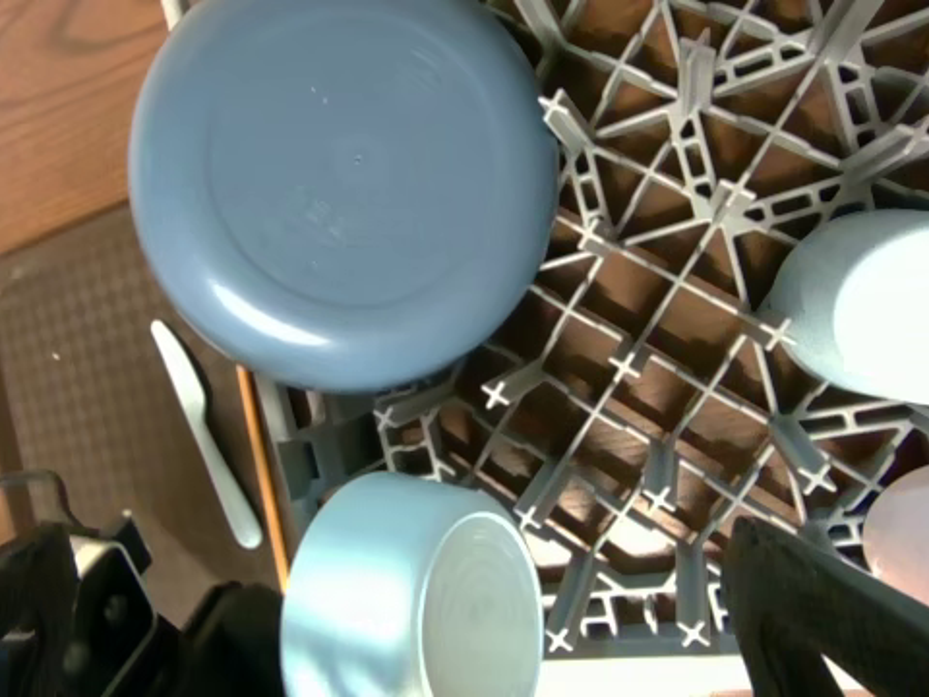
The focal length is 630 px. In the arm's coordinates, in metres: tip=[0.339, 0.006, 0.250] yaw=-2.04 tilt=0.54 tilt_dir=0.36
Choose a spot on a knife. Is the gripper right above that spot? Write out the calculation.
Knife: pixel (188, 388)
Going straight down, the gripper lands at: (602, 379)
Gap right in the image ≈ -0.275 m
Gap up in the image ≈ -0.023 m
Image right, in the arm's axes = (cos(yaw), sin(yaw)) = (cos(-2.04), sin(-2.04)) = (-0.452, -0.892)
Image up, in the arm's axes = (-sin(yaw), cos(yaw)) = (0.892, -0.452)
Move = gap right × image right + gap up × image up = -0.275 × (-0.452, -0.892) + (-0.023) × (0.892, -0.452) = (0.104, 0.256) m
New position = tip + move = (0.339, 0.006) + (0.104, 0.256) = (0.443, 0.262) m
Distance to move = √(0.104² + 0.256²) = 0.276 m
Lined up (within 0.02 m)? 0.276 ≥ 0.02, so no
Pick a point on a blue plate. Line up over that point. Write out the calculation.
Blue plate: pixel (343, 146)
Going straight down, the gripper lands at: (602, 379)
Gap right in the image ≈ -0.088 m
Gap up in the image ≈ 0.101 m
Image right, in the arm's axes = (cos(yaw), sin(yaw)) = (cos(-2.04), sin(-2.04)) = (-0.452, -0.892)
Image up, in the arm's axes = (-sin(yaw), cos(yaw)) = (0.892, -0.452)
Move = gap right × image right + gap up × image up = -0.088 × (-0.452, -0.892) + 0.101 × (0.892, -0.452) = (0.130, 0.033) m
New position = tip + move = (0.339, 0.006) + (0.130, 0.033) = (0.469, 0.039) m
Distance to move = √(0.130² + 0.033²) = 0.134 m
Lined up before the move (within 0.02 m)? 0.134 ≥ 0.02, so no
